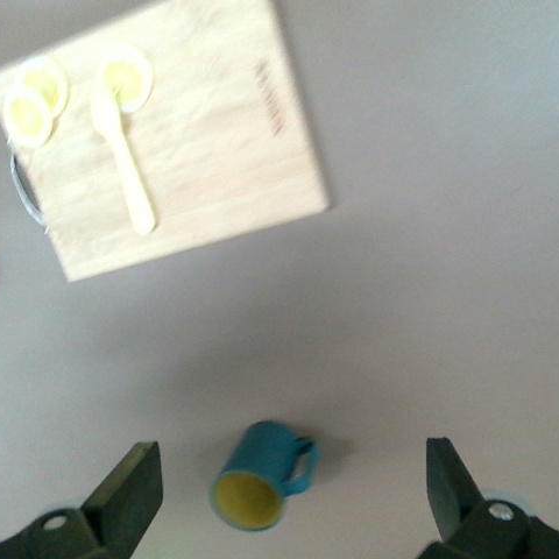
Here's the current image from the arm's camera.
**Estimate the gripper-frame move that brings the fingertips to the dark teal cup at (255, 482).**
left by 7cm / down by 21cm / forward by 32cm

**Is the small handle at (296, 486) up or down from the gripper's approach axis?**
down

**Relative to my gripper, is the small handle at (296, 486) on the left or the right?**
left

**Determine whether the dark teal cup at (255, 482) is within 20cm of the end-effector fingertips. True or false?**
false

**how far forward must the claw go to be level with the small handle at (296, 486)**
approximately 30cm

